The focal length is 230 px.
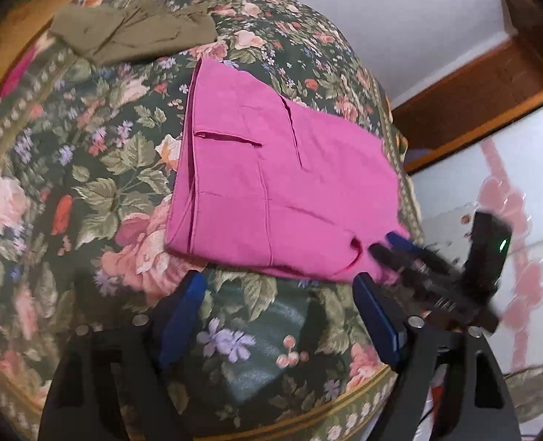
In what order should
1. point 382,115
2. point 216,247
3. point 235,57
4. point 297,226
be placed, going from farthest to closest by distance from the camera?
1. point 382,115
2. point 235,57
3. point 297,226
4. point 216,247

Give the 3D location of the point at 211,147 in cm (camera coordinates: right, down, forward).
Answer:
(-4.1, -4.9, 14.5)

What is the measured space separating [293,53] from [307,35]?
18.3 centimetres

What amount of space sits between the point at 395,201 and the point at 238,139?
288 mm

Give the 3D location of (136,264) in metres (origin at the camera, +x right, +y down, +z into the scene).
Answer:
(-0.070, 0.023, 0.102)

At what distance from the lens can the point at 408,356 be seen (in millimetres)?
56

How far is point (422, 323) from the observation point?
0.217ft

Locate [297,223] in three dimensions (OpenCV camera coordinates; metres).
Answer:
(0.018, 0.002, 0.160)

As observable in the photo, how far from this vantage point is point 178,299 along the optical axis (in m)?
0.083

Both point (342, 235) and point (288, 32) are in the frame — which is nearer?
point (342, 235)

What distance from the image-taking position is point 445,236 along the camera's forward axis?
33.46 inches

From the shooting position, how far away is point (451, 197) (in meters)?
1.084

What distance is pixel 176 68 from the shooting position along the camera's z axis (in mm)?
200

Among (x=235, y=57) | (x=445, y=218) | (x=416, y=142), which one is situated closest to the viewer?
(x=235, y=57)

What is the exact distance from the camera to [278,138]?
194mm

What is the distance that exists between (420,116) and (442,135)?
32.7 cm

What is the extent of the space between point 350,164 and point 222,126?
0.627ft

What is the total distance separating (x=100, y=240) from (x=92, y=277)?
23 mm

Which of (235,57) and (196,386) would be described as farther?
(235,57)

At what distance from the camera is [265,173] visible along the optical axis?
0.163m

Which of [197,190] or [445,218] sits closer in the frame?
[197,190]

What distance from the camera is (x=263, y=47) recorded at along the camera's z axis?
27.3 cm

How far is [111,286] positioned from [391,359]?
0.126m
